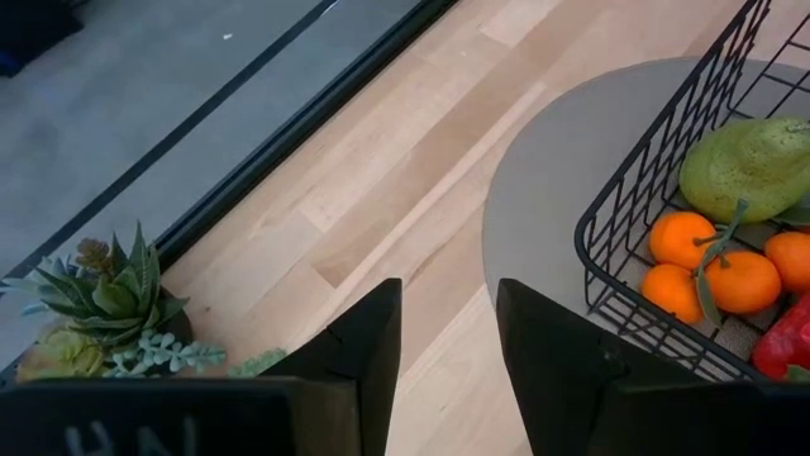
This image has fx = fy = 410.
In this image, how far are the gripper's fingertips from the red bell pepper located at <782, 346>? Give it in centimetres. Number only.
26.9

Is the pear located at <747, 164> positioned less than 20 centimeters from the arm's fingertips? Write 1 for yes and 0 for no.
0

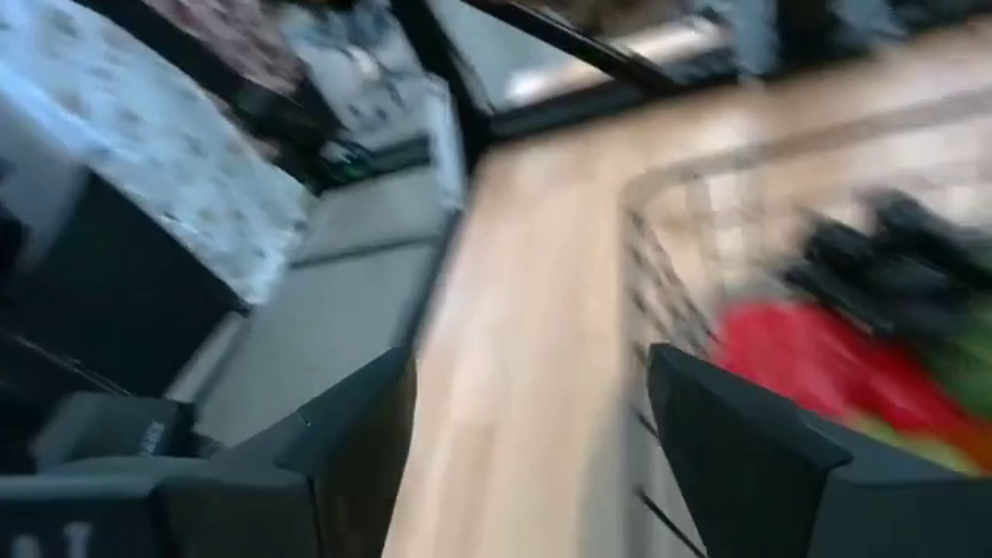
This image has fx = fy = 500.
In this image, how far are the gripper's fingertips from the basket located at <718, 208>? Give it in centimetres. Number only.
35.0

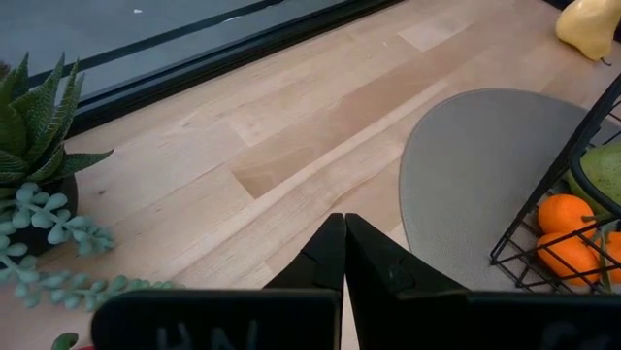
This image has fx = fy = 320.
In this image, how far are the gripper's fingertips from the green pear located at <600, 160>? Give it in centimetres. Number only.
30.0

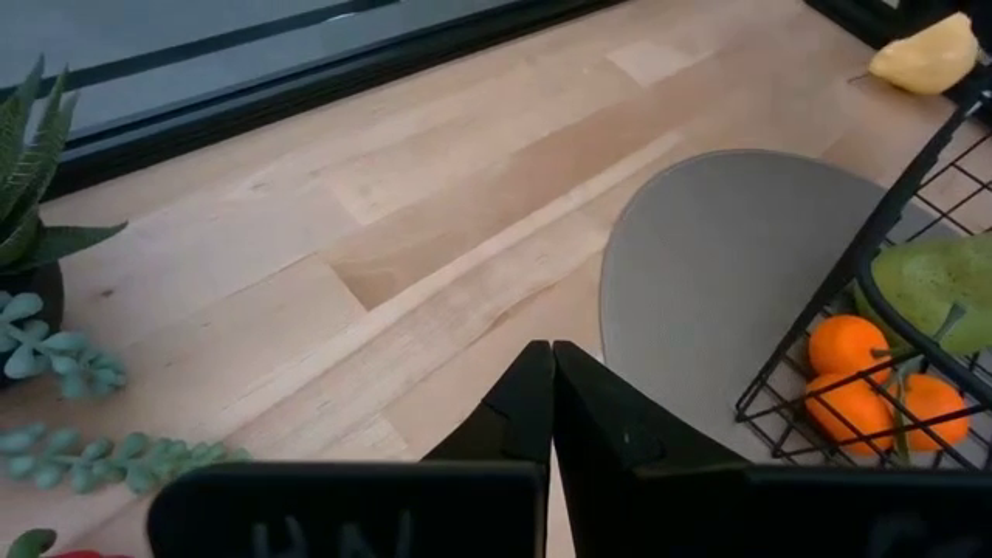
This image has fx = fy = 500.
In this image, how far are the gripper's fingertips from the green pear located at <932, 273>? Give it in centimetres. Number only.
29.3

